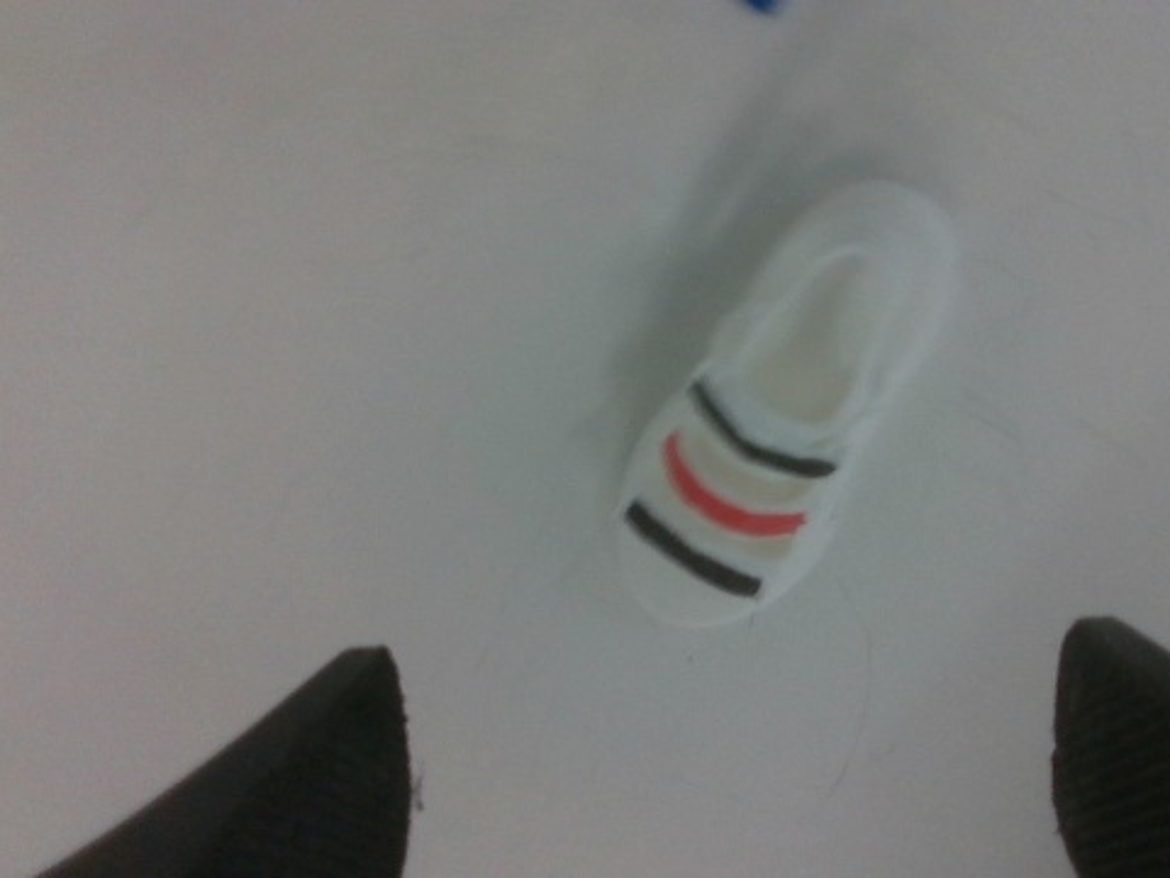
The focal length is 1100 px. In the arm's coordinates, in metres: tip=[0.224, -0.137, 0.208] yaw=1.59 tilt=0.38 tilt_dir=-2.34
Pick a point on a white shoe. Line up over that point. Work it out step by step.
White shoe: at (773, 418)
Spot straight below the gripper: (908, 463)
Error right in the picture ≈ -0.028 m
Error up in the picture ≈ 0.017 m
Picture right, in the arm's axes = (cos(yaw), sin(yaw)) = (cos(1.59), sin(1.59)) = (-0.019, 1.000)
Picture up, in the arm's axes = (-sin(yaw), cos(yaw)) = (-1.000, -0.019)
Move = error right × picture right + error up × picture up = -0.028 × (-0.019, 1.000) + 0.017 × (-1.000, -0.019) = (-0.016, -0.028) m
Target = tip + move = (0.224, -0.137) + (-0.016, -0.028) = (0.208, -0.165) m
Distance to move = √((-0.016)² + (-0.028)²) = 0.032 m
Already lined up (within 0.02 m)? 0.032 ≥ 0.02, so no
